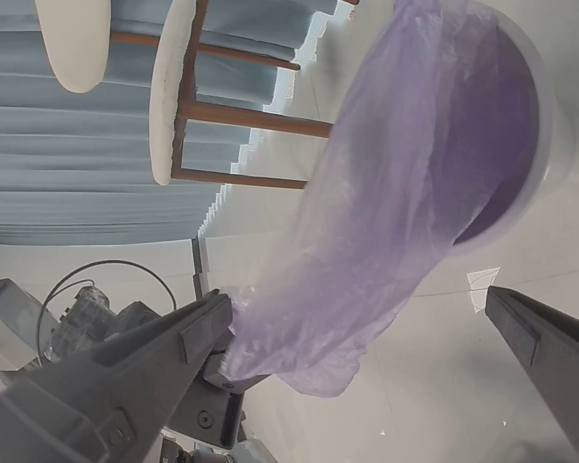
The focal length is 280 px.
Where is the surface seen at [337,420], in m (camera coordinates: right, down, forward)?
(0.135, 0.699, 0.950)

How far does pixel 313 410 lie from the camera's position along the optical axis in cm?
112.5

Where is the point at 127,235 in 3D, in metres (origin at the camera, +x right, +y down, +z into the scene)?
(-1.695, 0.098, 2.865)

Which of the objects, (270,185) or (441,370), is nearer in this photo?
(441,370)

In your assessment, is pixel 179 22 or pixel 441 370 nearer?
pixel 179 22

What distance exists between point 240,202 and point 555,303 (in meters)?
1.503

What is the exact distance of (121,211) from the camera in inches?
82.16

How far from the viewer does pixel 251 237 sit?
4.935ft

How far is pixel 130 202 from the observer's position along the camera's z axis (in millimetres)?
1920

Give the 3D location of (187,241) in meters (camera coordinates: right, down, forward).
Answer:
(-1.321, 0.151, 3.689)

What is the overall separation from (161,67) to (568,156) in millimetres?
565

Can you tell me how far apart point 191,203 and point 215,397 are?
2205 millimetres

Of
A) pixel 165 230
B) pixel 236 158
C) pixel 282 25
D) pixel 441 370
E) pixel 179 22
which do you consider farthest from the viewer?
pixel 165 230

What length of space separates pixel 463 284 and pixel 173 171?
2.145 ft

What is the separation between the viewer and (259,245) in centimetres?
140.4

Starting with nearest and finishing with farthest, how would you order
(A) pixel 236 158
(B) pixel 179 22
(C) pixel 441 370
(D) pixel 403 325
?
1. (B) pixel 179 22
2. (C) pixel 441 370
3. (D) pixel 403 325
4. (A) pixel 236 158

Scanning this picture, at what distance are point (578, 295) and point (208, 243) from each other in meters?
3.016

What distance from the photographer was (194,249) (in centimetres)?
373.0

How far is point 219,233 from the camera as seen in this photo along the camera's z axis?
7.677 feet

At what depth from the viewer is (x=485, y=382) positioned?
0.409m

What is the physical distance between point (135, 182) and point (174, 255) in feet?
7.189

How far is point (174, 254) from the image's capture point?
3.649 m

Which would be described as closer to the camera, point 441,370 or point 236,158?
point 441,370
